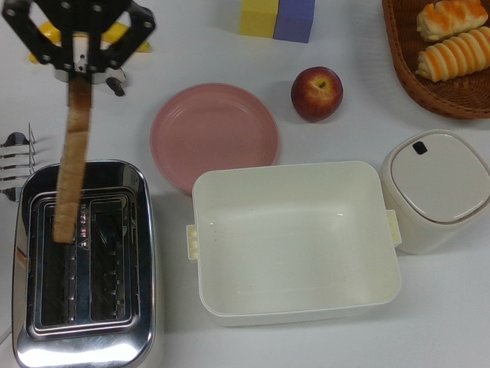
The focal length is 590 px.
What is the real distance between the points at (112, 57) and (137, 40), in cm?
2.8
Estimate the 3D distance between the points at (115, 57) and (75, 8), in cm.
5.5
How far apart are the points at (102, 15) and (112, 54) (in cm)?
4.2
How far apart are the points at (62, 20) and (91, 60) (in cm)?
4.5
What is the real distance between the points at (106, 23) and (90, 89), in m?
0.066
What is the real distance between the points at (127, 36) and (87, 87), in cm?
6.2
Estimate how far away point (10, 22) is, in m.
0.495
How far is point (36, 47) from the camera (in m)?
0.512
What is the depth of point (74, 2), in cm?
49.6
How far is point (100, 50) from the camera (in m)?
0.521
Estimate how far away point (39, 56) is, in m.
0.517
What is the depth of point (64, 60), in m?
0.523
